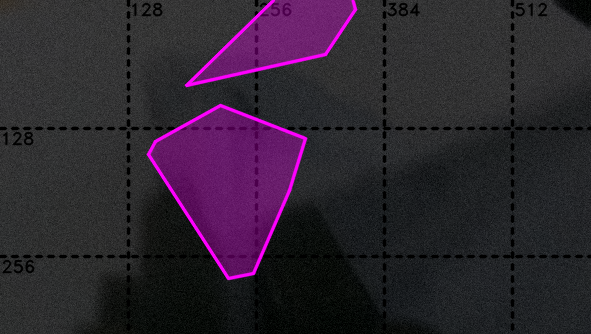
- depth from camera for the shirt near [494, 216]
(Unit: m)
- roughly 0.163 metres
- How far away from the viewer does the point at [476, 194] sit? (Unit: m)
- roughly 0.158 metres
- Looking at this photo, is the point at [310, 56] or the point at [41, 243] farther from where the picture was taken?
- the point at [310, 56]
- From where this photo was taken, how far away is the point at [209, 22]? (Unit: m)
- roughly 0.355 metres
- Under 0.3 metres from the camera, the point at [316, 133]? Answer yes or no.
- yes
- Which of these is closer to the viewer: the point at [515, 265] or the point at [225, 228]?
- the point at [225, 228]
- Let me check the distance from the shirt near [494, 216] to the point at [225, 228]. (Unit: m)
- roughly 0.085 metres
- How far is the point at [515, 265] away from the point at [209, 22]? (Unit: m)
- roughly 0.235 metres
